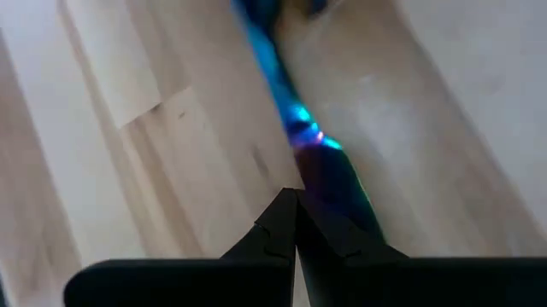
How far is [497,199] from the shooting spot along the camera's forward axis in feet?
0.355

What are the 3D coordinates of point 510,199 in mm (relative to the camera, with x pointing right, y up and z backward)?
(93, -17, -107)

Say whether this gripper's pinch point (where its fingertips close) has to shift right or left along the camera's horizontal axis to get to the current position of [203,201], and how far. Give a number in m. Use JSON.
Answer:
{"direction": "left", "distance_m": 0.042}

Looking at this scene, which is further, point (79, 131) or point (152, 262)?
point (79, 131)

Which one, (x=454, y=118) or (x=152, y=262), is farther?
(x=454, y=118)

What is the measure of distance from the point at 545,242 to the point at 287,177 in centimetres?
10.1

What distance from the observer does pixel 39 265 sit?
135 millimetres

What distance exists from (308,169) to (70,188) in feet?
0.375

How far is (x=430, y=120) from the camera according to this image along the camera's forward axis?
11.1 cm

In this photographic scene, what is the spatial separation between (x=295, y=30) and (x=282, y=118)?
0.040m

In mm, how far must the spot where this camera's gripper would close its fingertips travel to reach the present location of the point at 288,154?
23

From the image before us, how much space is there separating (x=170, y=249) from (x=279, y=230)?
81 millimetres

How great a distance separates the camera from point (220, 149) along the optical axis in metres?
0.128

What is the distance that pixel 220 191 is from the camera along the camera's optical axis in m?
0.128

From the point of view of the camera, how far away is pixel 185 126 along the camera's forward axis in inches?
5.06

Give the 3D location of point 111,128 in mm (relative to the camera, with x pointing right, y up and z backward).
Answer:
(-75, 12, -129)

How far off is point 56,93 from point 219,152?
0.278 feet

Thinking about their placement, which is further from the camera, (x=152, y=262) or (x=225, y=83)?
(x=225, y=83)

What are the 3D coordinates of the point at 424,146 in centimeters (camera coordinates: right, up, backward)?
(6.1, 0.4, -11.1)

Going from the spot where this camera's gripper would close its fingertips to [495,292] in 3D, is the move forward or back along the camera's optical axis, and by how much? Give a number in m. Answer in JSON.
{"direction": "back", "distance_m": 0.074}

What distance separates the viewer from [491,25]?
10.7 centimetres

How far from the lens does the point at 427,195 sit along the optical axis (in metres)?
0.111

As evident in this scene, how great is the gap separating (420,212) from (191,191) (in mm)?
100

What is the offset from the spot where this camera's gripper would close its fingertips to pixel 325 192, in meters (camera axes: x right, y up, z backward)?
(0.012, 0.003, -0.007)

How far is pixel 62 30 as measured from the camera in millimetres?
132
